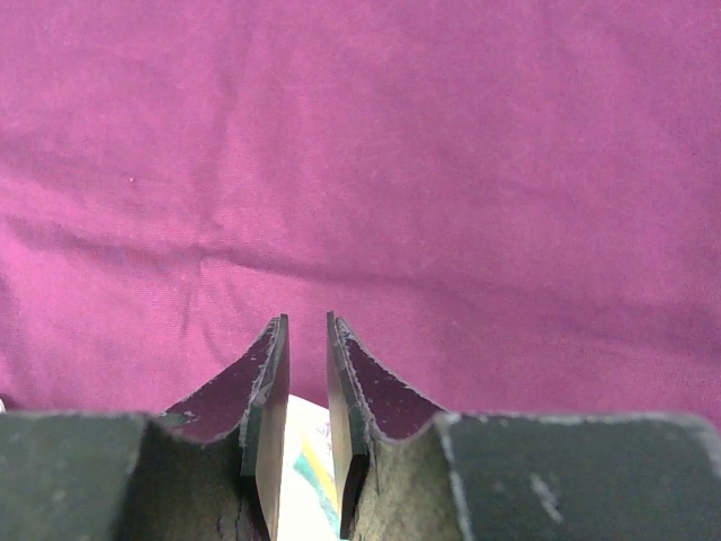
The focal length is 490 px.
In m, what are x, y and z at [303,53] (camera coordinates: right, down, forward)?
(-0.030, -0.112, 0.250)

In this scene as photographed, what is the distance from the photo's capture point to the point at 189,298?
0.796 ft

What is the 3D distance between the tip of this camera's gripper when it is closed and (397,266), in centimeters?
9.6

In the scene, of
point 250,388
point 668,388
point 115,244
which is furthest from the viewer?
point 115,244

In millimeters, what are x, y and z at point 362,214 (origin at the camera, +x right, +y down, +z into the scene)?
(0, -27, 240)

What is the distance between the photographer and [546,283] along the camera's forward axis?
0.23 m

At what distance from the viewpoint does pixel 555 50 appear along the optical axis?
0.24 metres

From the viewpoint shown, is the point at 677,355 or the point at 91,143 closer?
the point at 677,355

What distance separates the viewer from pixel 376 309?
0.771 feet

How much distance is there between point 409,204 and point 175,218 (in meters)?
0.12

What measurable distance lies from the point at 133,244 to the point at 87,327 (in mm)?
51

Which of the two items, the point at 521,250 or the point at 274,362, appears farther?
the point at 521,250

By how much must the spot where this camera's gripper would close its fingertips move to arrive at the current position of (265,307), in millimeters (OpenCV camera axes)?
(-31, 1, 91)

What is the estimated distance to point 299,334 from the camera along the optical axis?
0.777 feet

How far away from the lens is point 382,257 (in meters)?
0.24

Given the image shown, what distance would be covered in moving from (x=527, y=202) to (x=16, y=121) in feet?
0.93

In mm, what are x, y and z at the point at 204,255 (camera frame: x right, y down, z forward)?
(-80, -8, 244)

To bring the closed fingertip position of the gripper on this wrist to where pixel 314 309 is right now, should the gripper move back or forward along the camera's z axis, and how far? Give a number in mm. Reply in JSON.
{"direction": "forward", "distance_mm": 89}

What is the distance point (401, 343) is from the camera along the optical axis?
23.3 cm

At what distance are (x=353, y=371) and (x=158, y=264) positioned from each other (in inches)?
7.17

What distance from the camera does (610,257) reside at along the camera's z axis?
0.751ft

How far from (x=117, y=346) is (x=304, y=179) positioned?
5.16 inches

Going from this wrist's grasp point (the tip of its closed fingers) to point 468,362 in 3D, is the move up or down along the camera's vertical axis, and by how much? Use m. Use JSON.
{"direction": "down", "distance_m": 0.025}

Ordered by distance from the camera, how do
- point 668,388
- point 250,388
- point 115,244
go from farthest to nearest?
point 115,244 > point 668,388 > point 250,388

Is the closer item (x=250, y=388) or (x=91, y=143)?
(x=250, y=388)

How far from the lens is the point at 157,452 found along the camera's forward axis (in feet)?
0.11

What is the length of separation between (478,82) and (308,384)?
16.7 cm
